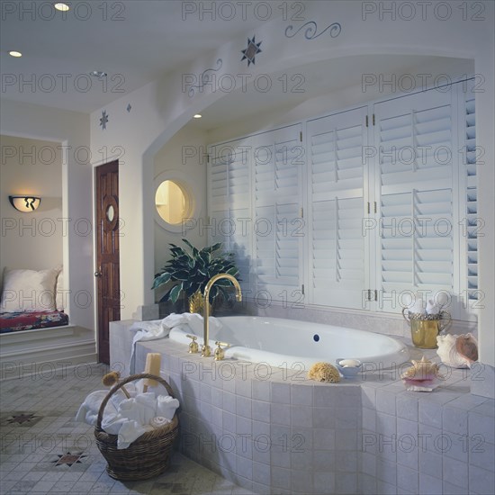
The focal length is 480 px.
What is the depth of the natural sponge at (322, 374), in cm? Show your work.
Edge pixels: (307, 372), (340, 375)
Real span ≈ 15.0 cm
Span in pixels = √((340 − 307)² + (375 − 372)²) = 33 px
Depth = focal length × real span / span in pixels = 480 × 15.0 / 33 = 218.2 cm
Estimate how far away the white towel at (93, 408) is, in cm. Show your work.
Edge pixels: (75, 419), (113, 403)
Real span ≈ 21.7 cm
Span in pixels = √((113 − 75)² + (419 − 403)²) = 41 px
Depth = focal length × real span / span in pixels = 480 × 21.7 / 41 = 254.0 cm
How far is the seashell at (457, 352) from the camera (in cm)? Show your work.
Edge pixels: (436, 350), (478, 350)
Real span ≈ 21.0 cm
Span in pixels = 478 − 436 = 42 px
Depth = focal length × real span / span in pixels = 480 × 21.0 / 42 = 240.0 cm
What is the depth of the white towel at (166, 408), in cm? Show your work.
Edge pixels: (168, 395), (168, 420)
Real span ≈ 13.2 cm
Span in pixels = 420 − 395 = 25 px
Depth = focal length × real span / span in pixels = 480 × 13.2 / 25 = 253.4 cm
